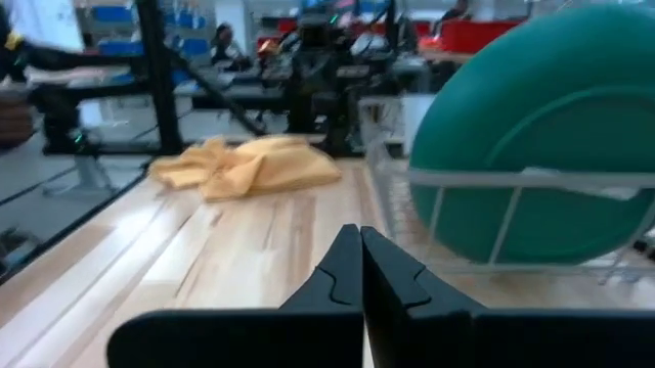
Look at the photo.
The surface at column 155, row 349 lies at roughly 3.5cm from the camera.
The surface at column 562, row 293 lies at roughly 34.1cm from the camera.
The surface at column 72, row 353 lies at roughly 26.8cm from the camera.
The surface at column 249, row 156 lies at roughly 59.6cm from the camera.
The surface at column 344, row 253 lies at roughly 8.3cm from the camera.
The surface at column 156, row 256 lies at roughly 39.5cm from the camera.
